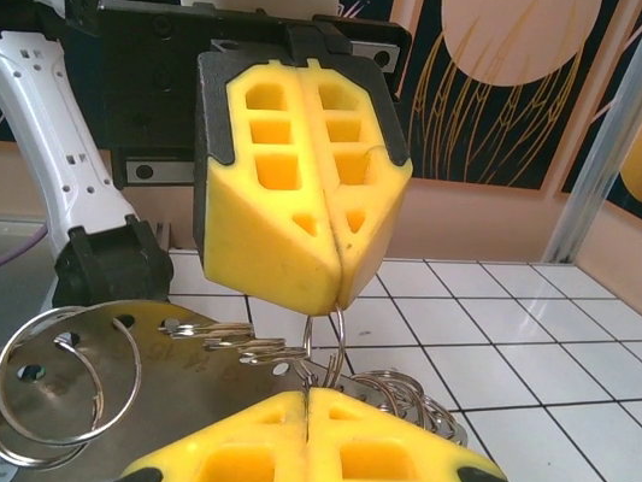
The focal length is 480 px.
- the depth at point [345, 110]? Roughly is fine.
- 5 inches
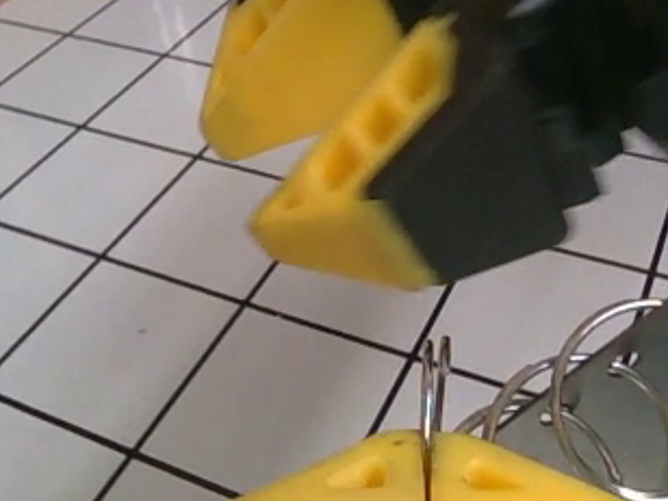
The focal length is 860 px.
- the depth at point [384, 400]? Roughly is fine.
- 17 inches
